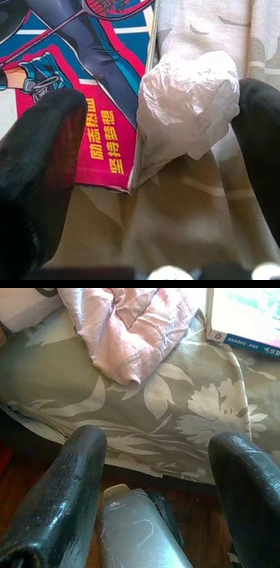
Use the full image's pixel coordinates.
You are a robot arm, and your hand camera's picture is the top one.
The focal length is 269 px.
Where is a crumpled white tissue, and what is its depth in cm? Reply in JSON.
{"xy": [189, 104], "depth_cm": 8.6}
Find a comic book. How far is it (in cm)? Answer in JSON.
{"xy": [49, 54], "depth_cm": 13.2}
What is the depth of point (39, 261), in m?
0.064
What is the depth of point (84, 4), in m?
0.135
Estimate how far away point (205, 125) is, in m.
0.090
